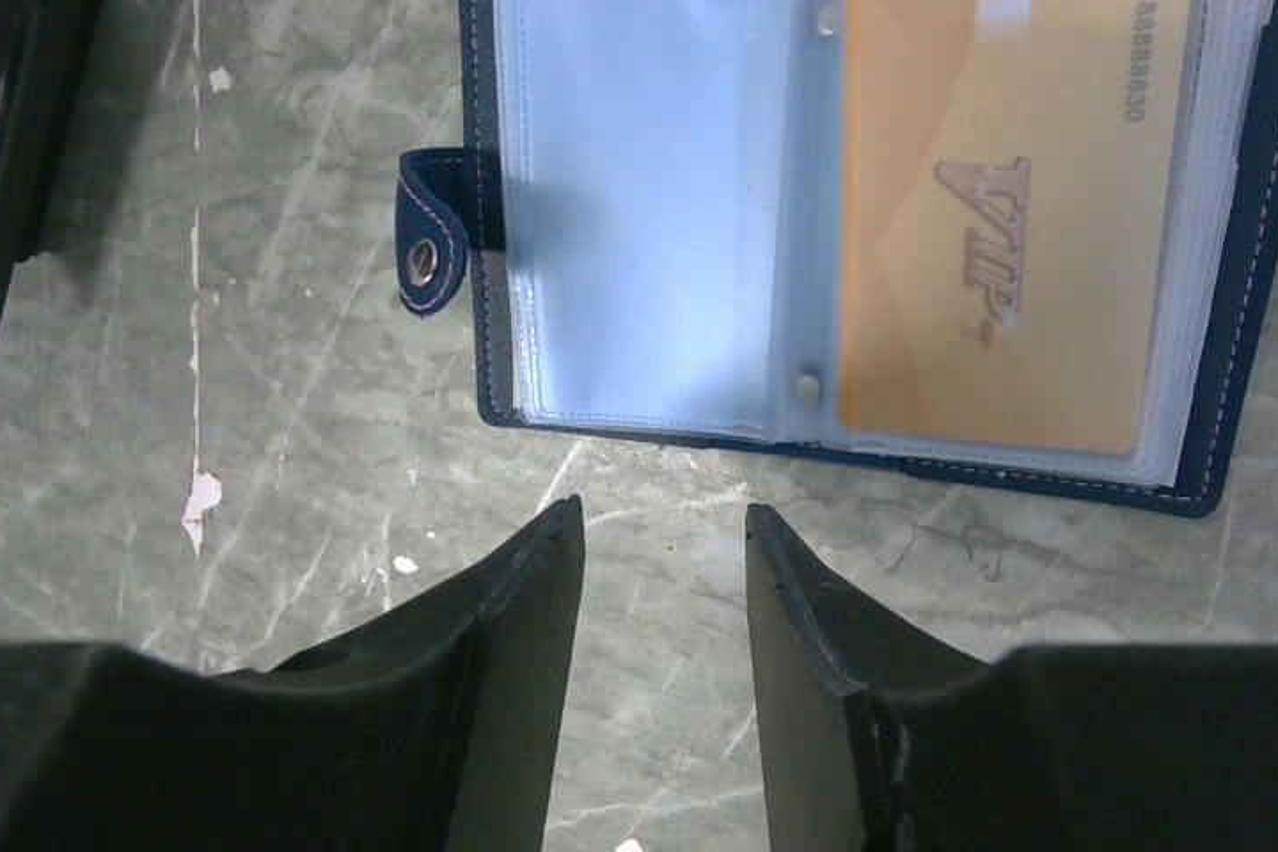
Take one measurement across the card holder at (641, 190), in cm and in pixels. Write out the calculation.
Actual span ≈ 16.2 cm
Edges: (435, 150), (1274, 261)
Span in the image = sqrt((1274 - 435)^2 + (261 - 150)^2) = 846 px
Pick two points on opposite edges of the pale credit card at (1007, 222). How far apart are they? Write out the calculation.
Actual span ≈ 5.4 cm
Edges: (842, 218), (1161, 226)
Span in the image = sqrt((1161 - 842)^2 + (226 - 218)^2) = 319 px
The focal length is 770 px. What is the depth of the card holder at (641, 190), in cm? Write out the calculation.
Distance = focal length * actual span / span in the image = 770 * 16.2 / 846 = 14.7 cm
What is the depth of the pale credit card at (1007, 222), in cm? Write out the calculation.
Distance = focal length * actual span / span in the image = 770 * 5.4 / 319 = 13.0 cm
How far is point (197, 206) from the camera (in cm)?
22.1
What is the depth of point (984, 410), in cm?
14.6
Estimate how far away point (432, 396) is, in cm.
20.8
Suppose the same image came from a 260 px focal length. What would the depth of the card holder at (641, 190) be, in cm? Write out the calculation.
Distance = focal length * actual span / span in the image = 260 * 16.2 / 846 = 5.0 cm
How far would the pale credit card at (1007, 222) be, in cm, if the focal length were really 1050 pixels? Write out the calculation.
Distance = focal length * actual span / span in the image = 1050 * 5.4 / 319 = 17.8 cm
